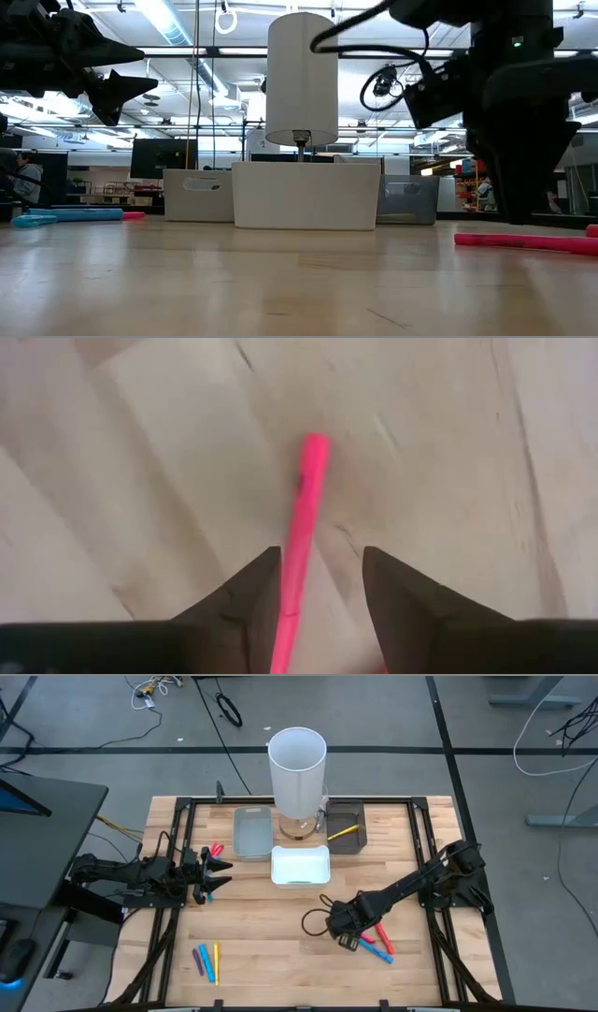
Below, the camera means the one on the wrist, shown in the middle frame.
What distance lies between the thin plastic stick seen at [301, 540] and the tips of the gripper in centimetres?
2.0
